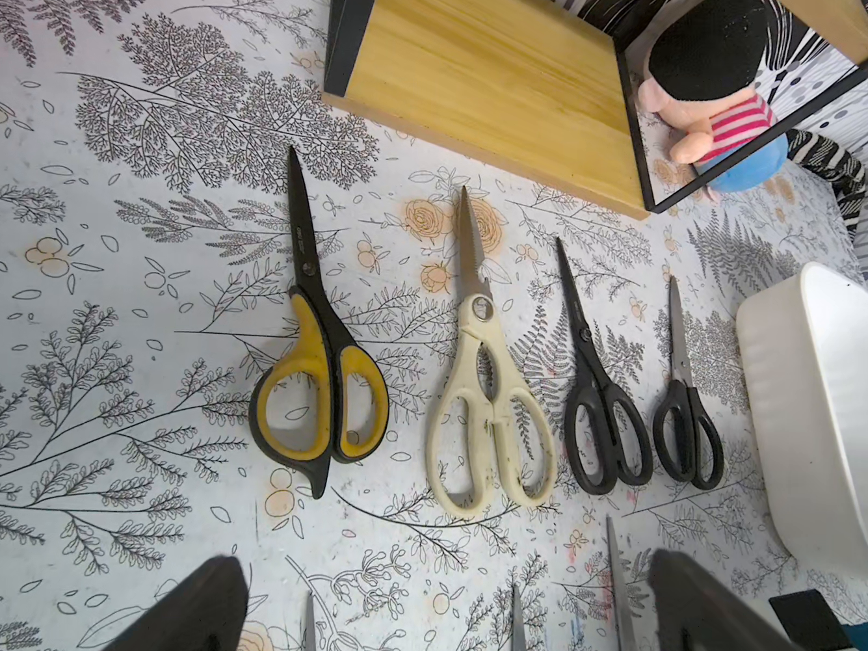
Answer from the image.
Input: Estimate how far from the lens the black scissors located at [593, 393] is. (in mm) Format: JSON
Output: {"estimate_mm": 296}
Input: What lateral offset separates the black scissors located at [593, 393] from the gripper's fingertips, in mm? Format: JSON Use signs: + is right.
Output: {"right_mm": 105}
